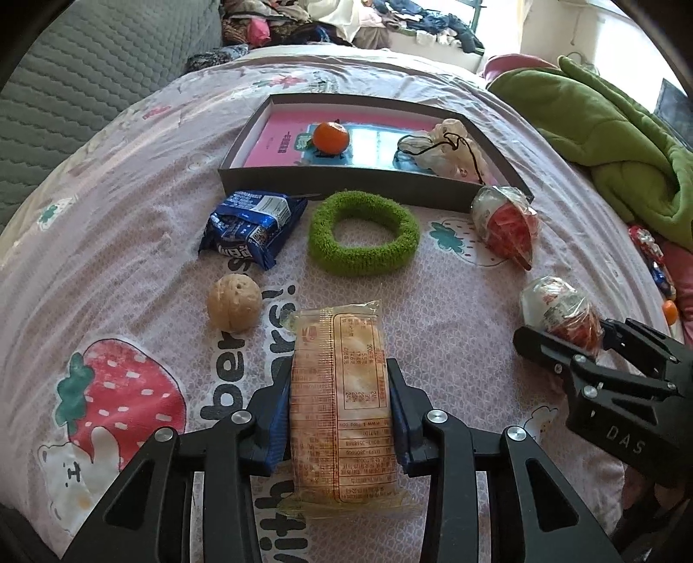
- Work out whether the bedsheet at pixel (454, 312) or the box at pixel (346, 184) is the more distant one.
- That's the box.
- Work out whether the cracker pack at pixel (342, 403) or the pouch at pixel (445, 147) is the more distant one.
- That's the pouch.
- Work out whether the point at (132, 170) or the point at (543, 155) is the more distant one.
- That's the point at (543, 155).
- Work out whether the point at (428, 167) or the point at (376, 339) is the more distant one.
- That's the point at (428, 167).
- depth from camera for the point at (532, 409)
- About 11.6 cm from the camera.
